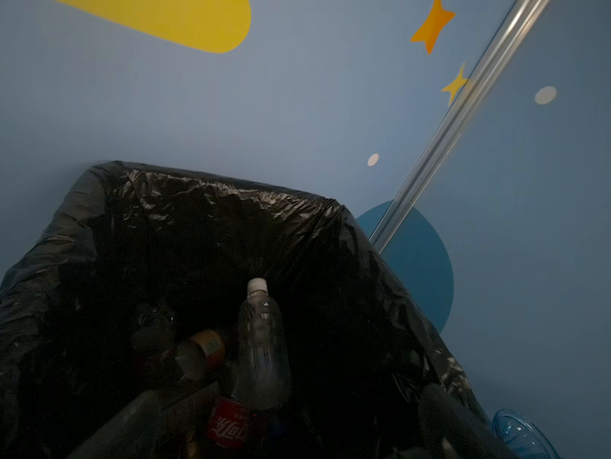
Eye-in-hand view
[request] In this picture, how far from the camera is the spot at (391, 220)? (Unit: cm)
[reply] 66.9 cm
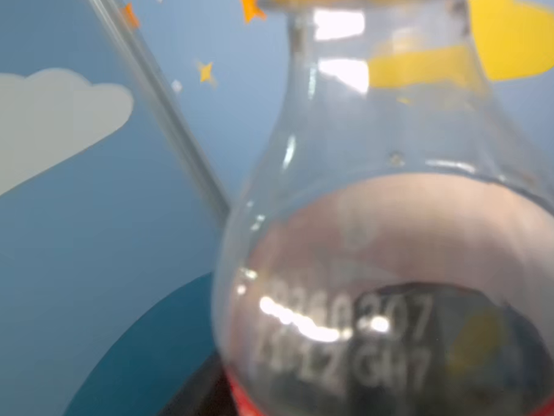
[request] In this picture, how far from the camera is the spot at (225, 182)? (Unit: cm)
[reply] 89.7 cm
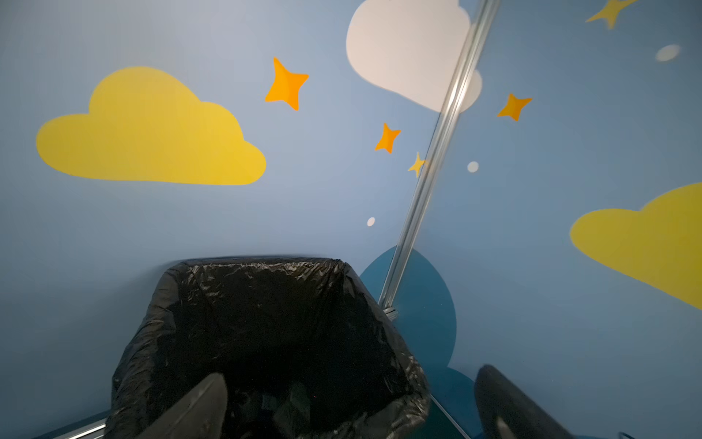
[request] In this picture, how far from the camera is the spot at (144, 329)? (Unit: cm)
[reply] 26.2 cm
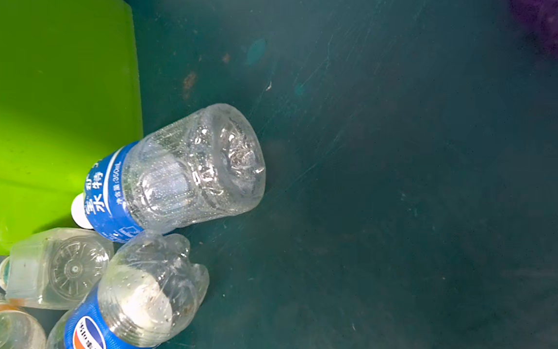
[request] In this picture, how far from the camera is the spot at (329, 248)? (Unit: cm)
[reply] 18.8 cm
